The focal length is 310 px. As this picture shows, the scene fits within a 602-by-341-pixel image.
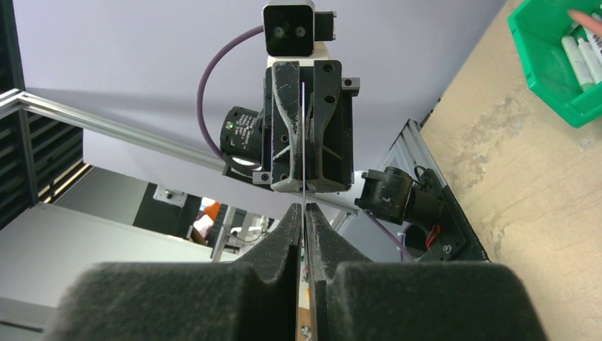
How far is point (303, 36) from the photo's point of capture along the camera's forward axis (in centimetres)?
25.8

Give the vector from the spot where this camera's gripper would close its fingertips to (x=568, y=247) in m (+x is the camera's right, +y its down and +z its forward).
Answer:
(0.287, 0.063, 0.181)

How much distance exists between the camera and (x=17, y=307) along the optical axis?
7.874 ft

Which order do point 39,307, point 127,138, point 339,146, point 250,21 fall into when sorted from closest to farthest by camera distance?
point 339,146 → point 250,21 → point 127,138 → point 39,307

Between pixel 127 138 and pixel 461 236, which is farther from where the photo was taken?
pixel 127 138

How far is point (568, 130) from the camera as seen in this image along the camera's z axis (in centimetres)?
37.0

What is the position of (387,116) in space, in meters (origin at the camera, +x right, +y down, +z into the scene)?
(0.200, -0.148, 0.767)

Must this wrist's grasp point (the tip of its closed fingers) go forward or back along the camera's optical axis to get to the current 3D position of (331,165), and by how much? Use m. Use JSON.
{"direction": "forward", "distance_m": 0.079}

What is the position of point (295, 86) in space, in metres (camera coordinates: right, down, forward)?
(-0.008, -0.064, 0.223)

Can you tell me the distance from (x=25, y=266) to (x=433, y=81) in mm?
3358

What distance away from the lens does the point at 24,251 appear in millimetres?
2596

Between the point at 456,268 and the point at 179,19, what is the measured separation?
0.750 metres

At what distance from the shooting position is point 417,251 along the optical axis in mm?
576

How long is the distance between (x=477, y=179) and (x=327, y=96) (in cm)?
38.2

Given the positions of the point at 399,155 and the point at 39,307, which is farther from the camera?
the point at 39,307

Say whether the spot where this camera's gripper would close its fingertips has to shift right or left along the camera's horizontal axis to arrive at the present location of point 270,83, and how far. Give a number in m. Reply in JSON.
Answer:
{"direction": "left", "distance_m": 0.028}

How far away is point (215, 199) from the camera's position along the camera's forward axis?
3.749ft

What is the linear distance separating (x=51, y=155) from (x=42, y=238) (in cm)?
73.7

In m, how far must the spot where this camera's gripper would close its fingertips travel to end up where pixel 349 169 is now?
0.095

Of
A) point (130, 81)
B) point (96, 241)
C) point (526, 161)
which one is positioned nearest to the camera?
point (526, 161)

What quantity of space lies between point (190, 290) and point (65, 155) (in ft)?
12.004

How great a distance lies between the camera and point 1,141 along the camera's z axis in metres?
2.215

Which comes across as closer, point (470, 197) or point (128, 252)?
point (470, 197)

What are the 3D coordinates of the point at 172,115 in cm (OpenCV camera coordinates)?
(-33.9, -15.2, 77.6)

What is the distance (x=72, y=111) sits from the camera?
0.761 metres

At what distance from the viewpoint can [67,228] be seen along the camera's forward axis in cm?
279.2

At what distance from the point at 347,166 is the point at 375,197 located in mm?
282
